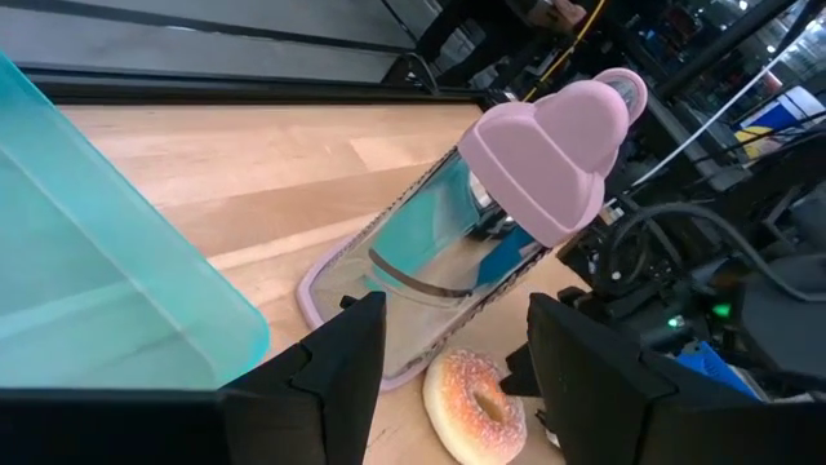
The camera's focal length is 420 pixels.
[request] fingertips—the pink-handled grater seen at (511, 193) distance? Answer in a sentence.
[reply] The pink-handled grater seen at (511, 193) is 11.1 centimeters away.
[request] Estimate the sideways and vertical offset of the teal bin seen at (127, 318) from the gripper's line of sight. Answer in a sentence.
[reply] I'd say 18.2 centimeters to the left and 7.4 centimeters down.
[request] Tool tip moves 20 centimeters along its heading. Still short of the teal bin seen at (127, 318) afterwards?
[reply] no
